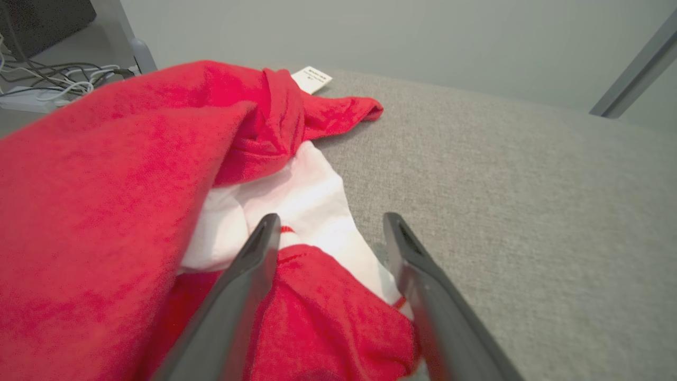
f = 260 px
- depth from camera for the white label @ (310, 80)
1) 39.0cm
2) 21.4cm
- 2
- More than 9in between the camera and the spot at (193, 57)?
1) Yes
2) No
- 1
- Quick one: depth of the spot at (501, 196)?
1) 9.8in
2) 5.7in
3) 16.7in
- 2
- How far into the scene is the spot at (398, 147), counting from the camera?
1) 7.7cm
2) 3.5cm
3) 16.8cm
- 3
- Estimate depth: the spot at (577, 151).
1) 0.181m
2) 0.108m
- 1
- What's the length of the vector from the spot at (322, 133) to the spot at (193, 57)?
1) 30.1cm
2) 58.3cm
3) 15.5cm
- 2
